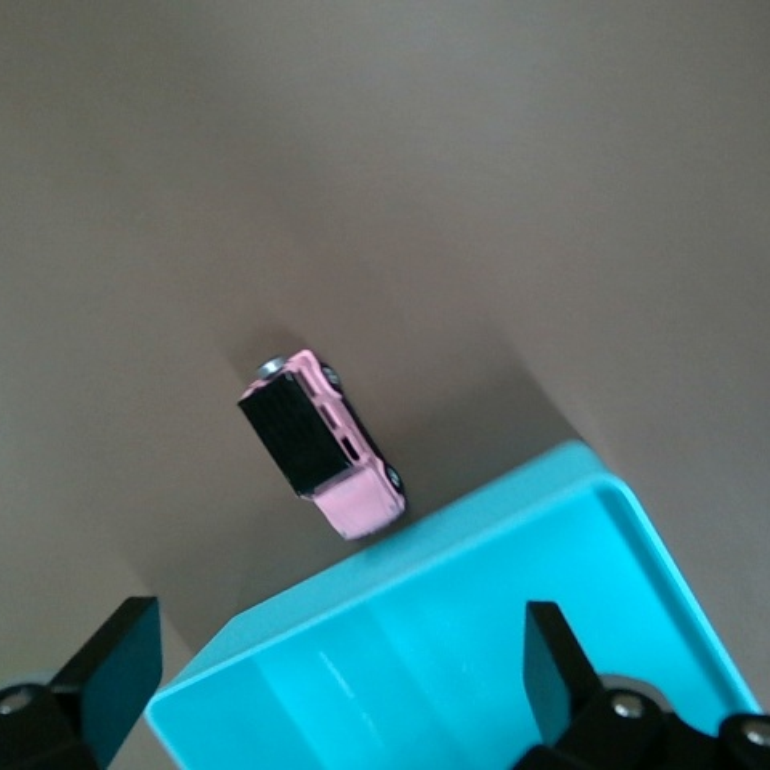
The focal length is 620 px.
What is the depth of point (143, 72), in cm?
40.1
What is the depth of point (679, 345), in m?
0.379
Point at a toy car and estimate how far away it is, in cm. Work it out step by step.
Position in the image: (294, 405)
Endpoints: (269, 361), (376, 528)
Size in pixels = √((376 − 269)² + (528 − 361)²) = 198 px
Physical size ≈ 13.1 cm
Depth = focal length × physical size ÷ size in pixels = 620 × 13.1 ÷ 198 = 41.0 cm
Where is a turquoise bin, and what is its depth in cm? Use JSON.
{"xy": [379, 664], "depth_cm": 45.3}
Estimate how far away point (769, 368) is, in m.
0.373
